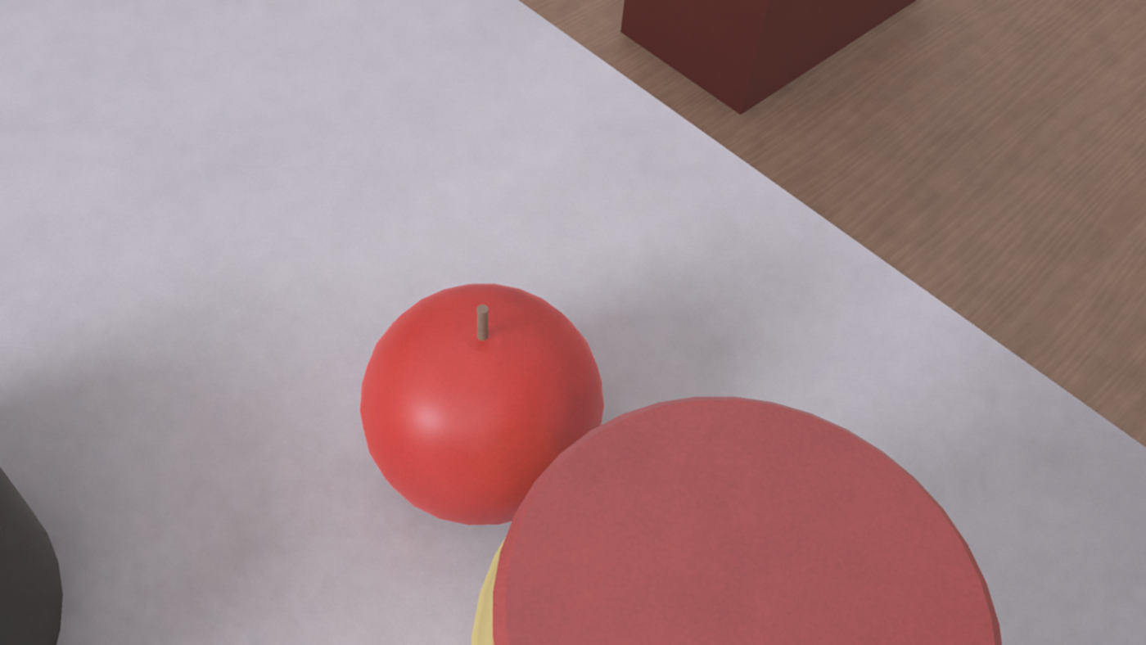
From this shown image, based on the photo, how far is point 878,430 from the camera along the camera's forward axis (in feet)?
0.978

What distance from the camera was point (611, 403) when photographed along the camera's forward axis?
0.977 feet

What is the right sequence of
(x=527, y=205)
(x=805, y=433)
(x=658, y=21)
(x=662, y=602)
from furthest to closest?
1. (x=658, y=21)
2. (x=527, y=205)
3. (x=805, y=433)
4. (x=662, y=602)

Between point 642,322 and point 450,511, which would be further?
point 642,322

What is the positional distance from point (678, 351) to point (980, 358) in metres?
0.092

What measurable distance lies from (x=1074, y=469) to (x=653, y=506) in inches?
7.01

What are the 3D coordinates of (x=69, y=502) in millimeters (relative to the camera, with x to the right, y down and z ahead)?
(-129, 46, 268)

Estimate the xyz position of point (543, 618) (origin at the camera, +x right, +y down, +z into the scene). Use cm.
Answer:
(-0.4, 4.5, 15.8)

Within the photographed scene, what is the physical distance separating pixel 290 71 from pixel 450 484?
202mm

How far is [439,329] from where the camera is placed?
0.795 ft

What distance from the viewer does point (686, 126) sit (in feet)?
1.221

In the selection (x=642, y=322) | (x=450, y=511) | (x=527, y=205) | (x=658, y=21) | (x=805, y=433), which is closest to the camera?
(x=805, y=433)

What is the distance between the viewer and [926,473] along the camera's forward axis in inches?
11.43

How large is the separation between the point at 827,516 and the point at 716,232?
0.181 m

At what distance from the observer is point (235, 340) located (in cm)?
30.3

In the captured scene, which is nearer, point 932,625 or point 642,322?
point 932,625

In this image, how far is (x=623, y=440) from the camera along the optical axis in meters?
0.178

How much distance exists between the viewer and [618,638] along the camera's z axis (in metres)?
0.157

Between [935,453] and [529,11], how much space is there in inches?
8.94

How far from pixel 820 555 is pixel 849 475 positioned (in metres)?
0.016

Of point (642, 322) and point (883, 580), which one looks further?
point (642, 322)

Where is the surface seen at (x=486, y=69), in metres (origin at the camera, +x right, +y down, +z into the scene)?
(-0.032, -0.092, 0.384)

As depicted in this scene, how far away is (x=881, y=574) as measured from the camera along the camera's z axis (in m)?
0.166
